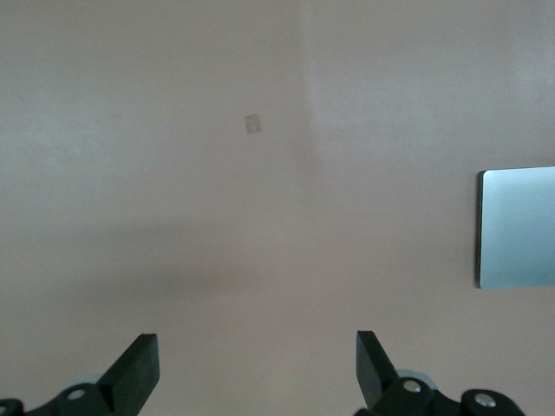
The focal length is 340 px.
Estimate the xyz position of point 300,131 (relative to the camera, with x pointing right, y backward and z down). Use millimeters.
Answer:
(33, -555, -133)

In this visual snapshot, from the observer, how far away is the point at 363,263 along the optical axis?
23.20 inches

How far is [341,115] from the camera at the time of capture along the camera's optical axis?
1.811 ft

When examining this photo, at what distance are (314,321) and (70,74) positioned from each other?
1.917 ft

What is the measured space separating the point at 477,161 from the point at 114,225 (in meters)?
0.63

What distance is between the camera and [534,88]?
0.55 m

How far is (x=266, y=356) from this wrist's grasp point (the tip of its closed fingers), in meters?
0.49

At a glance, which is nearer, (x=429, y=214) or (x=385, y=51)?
(x=385, y=51)

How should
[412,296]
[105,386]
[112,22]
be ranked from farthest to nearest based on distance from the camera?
1. [412,296]
2. [112,22]
3. [105,386]

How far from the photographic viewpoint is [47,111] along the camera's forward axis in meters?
0.55

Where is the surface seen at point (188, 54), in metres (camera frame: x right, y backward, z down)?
(-0.147, -0.535, -0.253)

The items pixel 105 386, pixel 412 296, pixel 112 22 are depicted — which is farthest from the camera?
pixel 412 296

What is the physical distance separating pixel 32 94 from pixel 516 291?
0.90m

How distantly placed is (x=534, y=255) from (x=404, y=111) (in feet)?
1.13

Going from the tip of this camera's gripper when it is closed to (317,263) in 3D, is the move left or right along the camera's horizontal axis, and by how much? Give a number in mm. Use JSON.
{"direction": "right", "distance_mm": 76}

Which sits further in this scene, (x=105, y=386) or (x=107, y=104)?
(x=107, y=104)

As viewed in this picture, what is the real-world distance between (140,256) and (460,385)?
2.079 feet

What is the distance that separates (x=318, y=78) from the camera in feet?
1.78

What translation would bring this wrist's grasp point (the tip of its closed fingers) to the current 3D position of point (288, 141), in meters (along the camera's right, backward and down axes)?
(0.024, -0.393, -0.178)

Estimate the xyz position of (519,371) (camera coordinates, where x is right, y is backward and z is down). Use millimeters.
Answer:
(448, -624, 299)

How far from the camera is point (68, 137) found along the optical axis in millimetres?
552

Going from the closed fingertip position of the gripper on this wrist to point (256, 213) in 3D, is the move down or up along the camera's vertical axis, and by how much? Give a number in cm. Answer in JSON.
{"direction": "up", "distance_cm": 5.9}

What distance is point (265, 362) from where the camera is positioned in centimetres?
61.5

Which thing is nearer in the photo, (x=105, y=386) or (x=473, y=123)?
(x=105, y=386)

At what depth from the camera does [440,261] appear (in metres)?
0.59

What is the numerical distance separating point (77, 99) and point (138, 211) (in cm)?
20.5

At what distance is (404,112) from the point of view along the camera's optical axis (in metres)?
0.55
